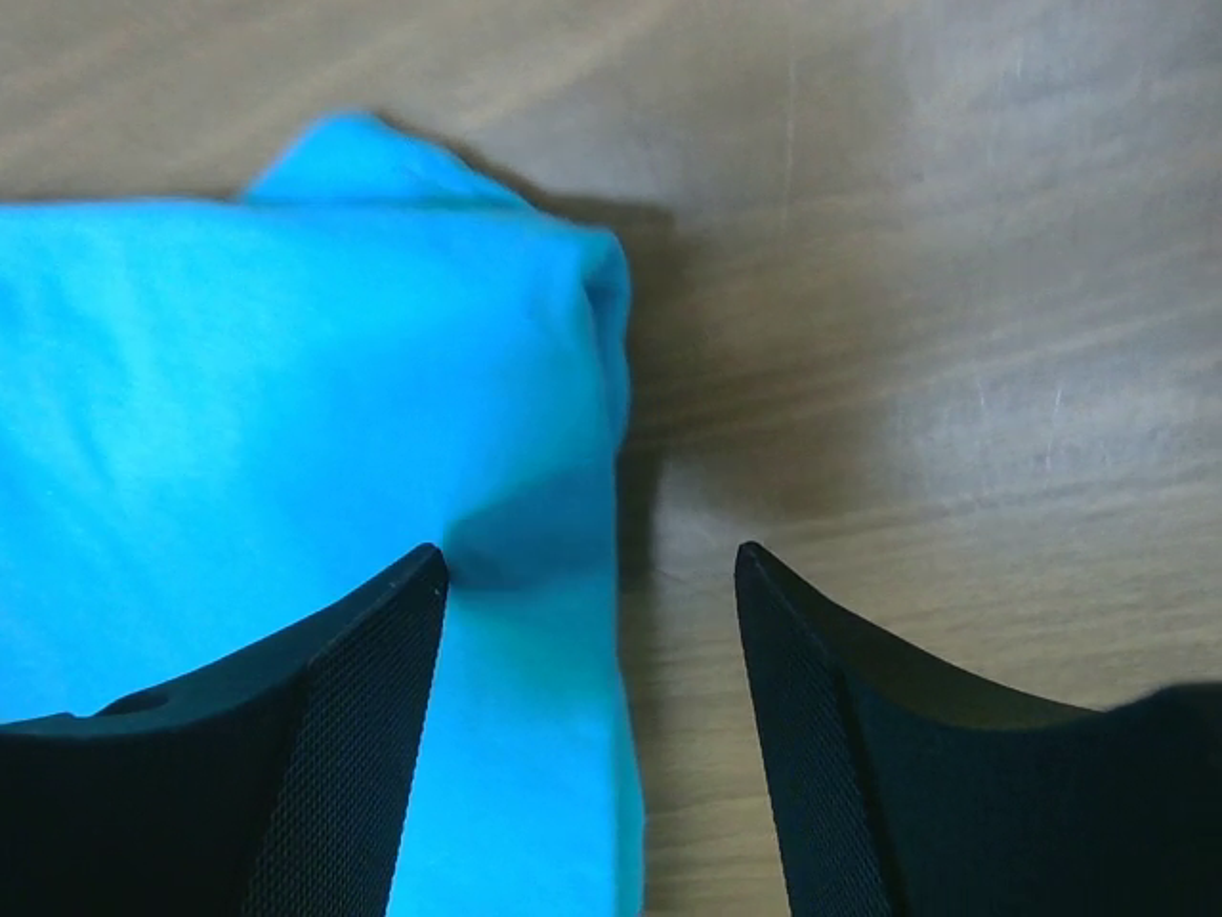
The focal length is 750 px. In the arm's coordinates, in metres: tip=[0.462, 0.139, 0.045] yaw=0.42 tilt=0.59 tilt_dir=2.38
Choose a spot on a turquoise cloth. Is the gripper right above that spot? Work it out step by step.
Turquoise cloth: pixel (340, 367)
Going straight down, the gripper lands at: (587, 559)
Gap right in the image ≈ -0.053 m
Gap up in the image ≈ 0.037 m
Image right, in the arm's axes = (cos(yaw), sin(yaw)) = (cos(0.42), sin(0.42)) = (0.913, 0.408)
Image up, in the arm's axes = (-sin(yaw), cos(yaw)) = (-0.408, 0.913)
Move = gap right × image right + gap up × image up = -0.053 × (0.913, 0.408) + 0.037 × (-0.408, 0.913) = (-0.063, 0.012) m
Target = tip + move = (0.462, 0.139) + (-0.063, 0.012) = (0.399, 0.151) m
Distance to move = √((-0.063)² + 0.012²) = 0.064 m
Lined up (within 0.02 m)? 0.064 ≥ 0.02, so no
